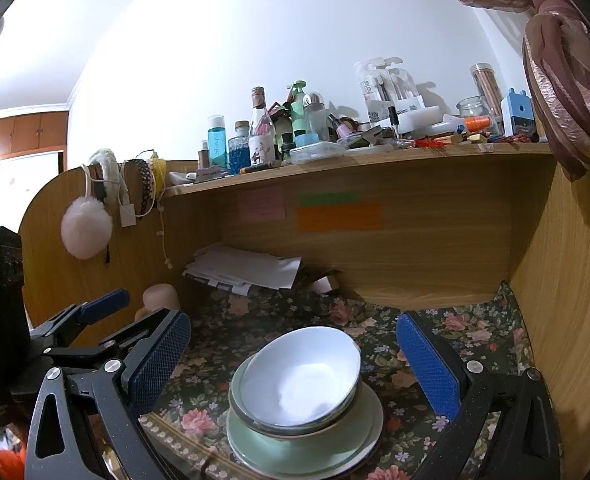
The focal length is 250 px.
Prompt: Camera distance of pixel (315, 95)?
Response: 418 mm

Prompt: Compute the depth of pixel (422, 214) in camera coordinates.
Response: 484 mm

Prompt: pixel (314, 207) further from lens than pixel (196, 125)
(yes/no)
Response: no

